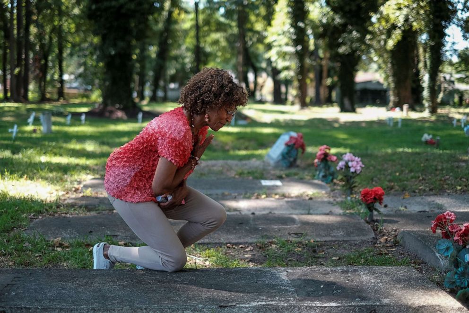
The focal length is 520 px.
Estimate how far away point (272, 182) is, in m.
8.883
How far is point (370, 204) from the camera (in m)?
5.672
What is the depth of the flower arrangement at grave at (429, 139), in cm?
1251.6
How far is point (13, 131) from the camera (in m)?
11.719
